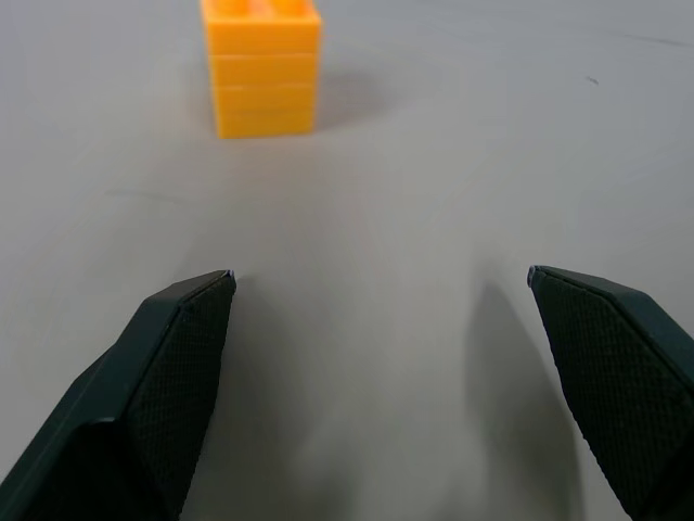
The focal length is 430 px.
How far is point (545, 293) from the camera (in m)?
0.09
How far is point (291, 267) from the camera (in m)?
0.11
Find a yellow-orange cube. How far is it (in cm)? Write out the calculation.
Pixel: (266, 68)
Edge pixels: (209, 69), (318, 69)
Apparent size = 318 - 209 = 109 px
Actual size ≈ 3.0 cm
Depth = focal length · actual size / apparent size = 430 · 3.0 / 109 = 11.8 cm
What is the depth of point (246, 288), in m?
0.10
